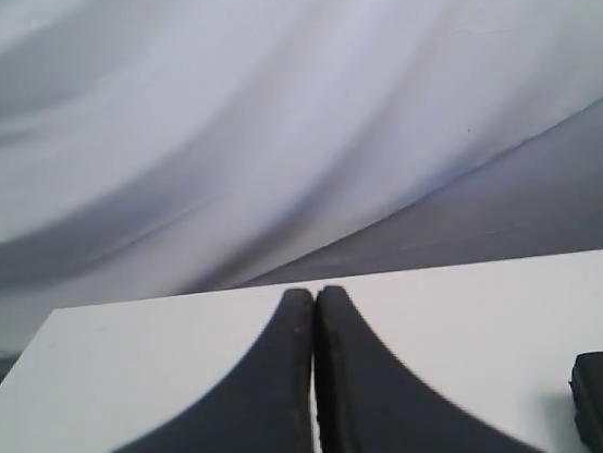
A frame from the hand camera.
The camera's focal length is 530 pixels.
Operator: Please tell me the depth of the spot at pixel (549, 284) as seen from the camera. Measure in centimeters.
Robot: Around 63.8cm.
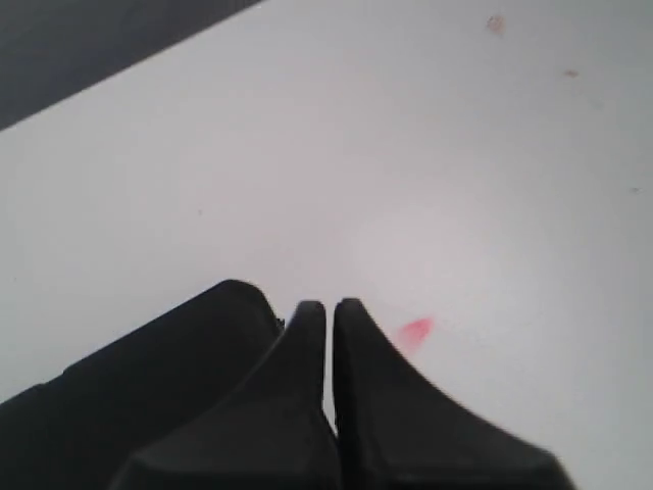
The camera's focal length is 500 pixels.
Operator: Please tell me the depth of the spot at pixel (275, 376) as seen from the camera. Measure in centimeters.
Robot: Around 8.1cm.
